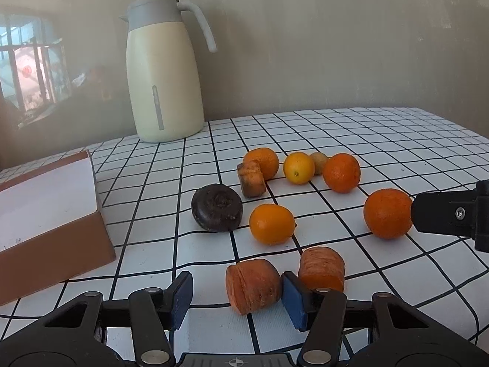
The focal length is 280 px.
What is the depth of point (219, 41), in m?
0.51
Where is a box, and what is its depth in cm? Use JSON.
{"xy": [64, 239], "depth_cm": 17.6}
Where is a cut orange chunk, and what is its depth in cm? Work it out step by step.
Pixel: (253, 292)
Edge pixels: (244, 260), (261, 309)
Size in the image = √((261 - 244)² + (309 - 260)²) = 52 px
Physical size ≈ 2.9 cm
Depth = focal length × physical size / size in the image = 280 × 2.9 / 52 = 15.6 cm
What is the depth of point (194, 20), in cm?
46.7
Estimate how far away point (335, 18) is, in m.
0.50
